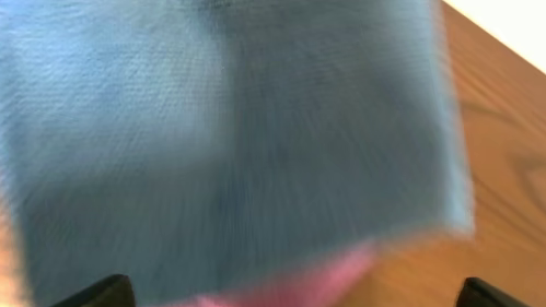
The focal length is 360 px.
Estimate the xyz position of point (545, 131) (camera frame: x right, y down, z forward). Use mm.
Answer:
(261, -21, 324)

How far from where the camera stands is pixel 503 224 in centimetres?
29.6

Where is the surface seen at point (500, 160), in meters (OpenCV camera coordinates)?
(0.201, 0.006, 0.302)

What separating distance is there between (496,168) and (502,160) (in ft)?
0.038

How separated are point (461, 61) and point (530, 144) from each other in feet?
0.350

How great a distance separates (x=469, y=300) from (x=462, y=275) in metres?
0.229

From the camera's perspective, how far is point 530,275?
301 mm

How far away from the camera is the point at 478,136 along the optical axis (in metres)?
0.296

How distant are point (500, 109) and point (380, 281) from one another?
0.191 meters

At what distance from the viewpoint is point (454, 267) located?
27.4 cm

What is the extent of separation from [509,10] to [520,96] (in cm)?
7.8

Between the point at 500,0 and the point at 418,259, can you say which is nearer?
the point at 418,259

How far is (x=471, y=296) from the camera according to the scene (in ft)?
0.272

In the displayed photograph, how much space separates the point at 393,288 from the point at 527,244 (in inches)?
5.93

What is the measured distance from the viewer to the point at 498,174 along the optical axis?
11.79 inches

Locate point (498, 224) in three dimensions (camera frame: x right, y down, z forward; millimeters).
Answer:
(196, 62, 294)

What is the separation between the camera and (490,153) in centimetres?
29.9

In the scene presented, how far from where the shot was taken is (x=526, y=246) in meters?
0.303

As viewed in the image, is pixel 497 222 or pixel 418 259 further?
pixel 497 222

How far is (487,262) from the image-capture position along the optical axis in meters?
0.286
